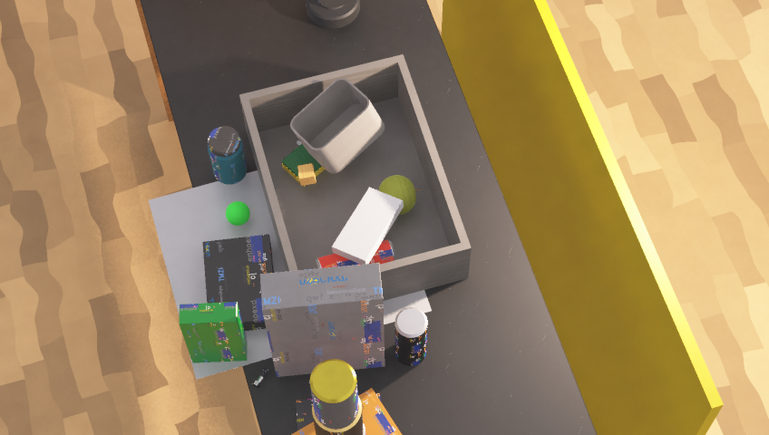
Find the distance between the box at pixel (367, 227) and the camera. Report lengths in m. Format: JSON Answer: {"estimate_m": 2.42}
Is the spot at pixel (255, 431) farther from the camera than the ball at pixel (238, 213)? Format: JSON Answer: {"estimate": true}
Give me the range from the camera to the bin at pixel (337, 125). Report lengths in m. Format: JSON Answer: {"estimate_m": 2.54}
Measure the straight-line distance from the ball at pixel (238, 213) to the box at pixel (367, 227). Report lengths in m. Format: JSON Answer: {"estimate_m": 0.24}
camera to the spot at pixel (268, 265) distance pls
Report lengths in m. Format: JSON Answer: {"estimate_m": 2.43}
